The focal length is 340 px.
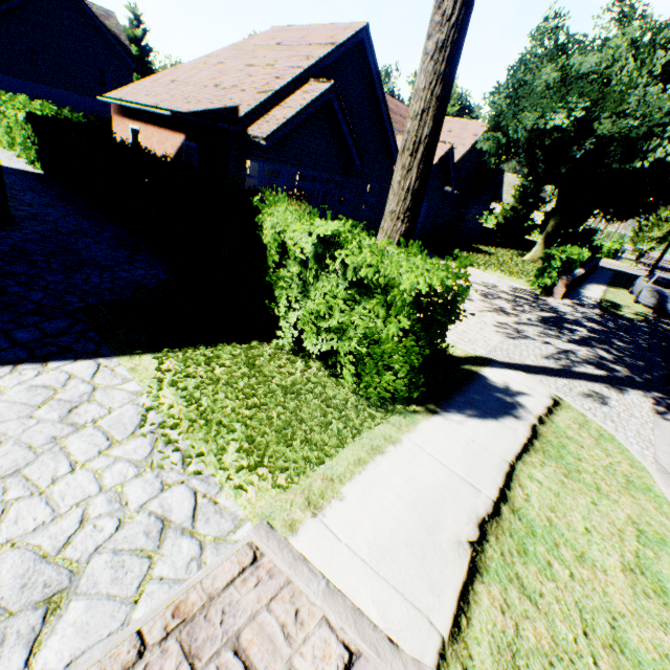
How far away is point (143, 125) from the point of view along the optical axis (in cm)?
1473

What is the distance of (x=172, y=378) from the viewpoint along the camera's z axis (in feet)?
14.8

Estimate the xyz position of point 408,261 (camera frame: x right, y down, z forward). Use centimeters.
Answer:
(91, -91, 414)

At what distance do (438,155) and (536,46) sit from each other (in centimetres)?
1047

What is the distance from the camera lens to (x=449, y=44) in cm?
416

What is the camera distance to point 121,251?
8.29 metres

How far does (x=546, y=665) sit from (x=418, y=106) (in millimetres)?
5933

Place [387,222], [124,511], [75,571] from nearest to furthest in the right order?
[75,571] < [124,511] < [387,222]

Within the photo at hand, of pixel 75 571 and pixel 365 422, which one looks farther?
pixel 365 422

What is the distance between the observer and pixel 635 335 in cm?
1186

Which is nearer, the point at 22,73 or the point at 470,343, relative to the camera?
the point at 470,343

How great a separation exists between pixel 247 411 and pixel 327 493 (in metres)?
1.53

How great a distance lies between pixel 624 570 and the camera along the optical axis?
11.1 ft

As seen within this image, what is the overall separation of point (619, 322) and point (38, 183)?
892 inches

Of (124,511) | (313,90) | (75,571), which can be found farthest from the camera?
(313,90)

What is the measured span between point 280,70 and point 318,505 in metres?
14.3

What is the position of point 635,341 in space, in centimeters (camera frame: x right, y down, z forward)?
(1003, 23, 1116)

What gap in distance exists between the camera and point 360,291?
4.61 m

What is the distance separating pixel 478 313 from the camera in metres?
10.2

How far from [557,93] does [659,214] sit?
31104 millimetres

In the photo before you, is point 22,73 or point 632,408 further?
point 22,73

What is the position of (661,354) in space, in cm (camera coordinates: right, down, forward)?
(1026, 61, 1054)

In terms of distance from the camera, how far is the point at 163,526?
9.47ft
